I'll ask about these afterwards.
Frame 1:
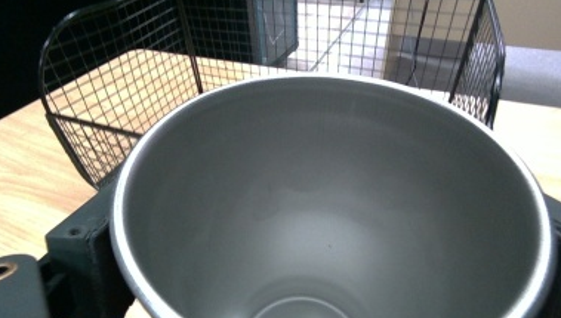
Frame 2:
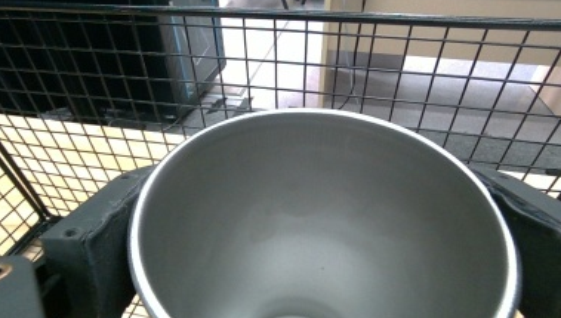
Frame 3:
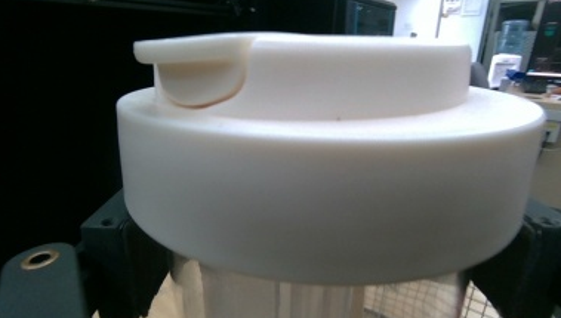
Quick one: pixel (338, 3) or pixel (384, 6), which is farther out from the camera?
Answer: Pixel (384, 6).
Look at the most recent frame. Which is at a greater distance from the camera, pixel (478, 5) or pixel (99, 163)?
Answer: Pixel (478, 5).
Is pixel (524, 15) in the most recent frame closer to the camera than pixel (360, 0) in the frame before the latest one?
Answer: No.
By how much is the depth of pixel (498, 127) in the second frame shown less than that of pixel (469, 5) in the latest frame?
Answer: 2091mm.
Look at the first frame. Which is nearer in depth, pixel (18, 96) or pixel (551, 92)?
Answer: Pixel (18, 96).
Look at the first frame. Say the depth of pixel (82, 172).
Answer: 319mm.
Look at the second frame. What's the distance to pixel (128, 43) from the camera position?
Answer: 1142mm.
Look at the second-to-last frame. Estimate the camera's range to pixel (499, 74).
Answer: 1940mm.
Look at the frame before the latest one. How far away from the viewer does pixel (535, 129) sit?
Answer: 1596mm.
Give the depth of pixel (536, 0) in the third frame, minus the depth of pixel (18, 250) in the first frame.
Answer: 3061mm.
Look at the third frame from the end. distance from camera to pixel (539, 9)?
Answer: 1228mm.
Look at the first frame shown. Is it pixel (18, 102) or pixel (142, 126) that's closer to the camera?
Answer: Pixel (142, 126).
